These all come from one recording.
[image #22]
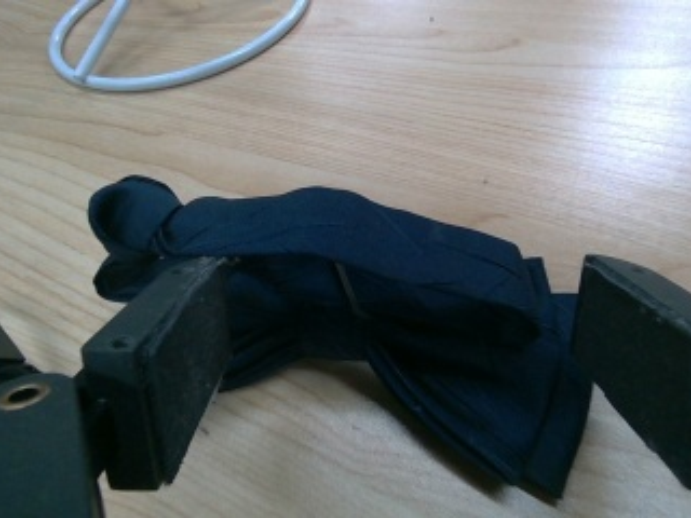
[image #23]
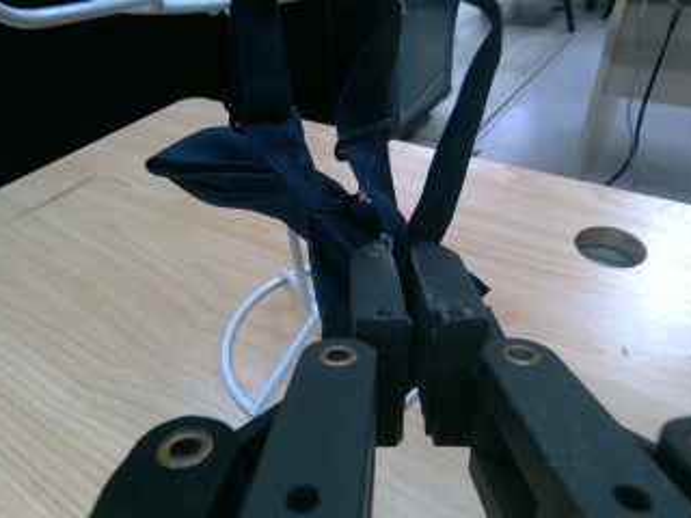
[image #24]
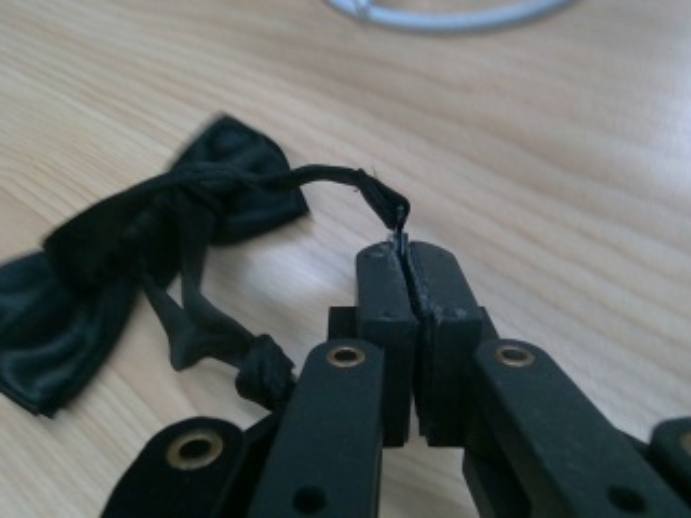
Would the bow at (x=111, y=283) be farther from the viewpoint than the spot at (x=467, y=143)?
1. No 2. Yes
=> 1.
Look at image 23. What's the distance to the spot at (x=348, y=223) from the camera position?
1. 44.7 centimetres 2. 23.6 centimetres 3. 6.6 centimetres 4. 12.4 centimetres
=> 4.
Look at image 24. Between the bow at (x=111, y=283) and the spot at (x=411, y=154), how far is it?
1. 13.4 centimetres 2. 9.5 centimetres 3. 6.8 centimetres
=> 2.
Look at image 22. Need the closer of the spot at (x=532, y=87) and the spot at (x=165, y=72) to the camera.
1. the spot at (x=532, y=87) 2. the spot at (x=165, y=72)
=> 1.
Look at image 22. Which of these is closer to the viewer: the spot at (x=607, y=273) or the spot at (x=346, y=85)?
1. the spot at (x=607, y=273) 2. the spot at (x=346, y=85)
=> 1.
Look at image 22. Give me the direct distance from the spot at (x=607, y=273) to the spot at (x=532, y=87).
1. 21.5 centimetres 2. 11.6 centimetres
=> 2.
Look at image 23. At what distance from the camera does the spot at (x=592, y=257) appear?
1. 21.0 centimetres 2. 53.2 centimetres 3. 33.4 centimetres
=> 3.
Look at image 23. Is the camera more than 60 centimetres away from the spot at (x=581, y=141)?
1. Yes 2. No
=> 1.
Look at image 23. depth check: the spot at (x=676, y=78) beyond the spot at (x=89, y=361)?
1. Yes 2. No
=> 1.
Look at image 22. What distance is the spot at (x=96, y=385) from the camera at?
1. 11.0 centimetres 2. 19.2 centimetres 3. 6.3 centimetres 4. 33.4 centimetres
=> 3.
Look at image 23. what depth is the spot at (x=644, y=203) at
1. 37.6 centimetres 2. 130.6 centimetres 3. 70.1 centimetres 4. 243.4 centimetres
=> 1.
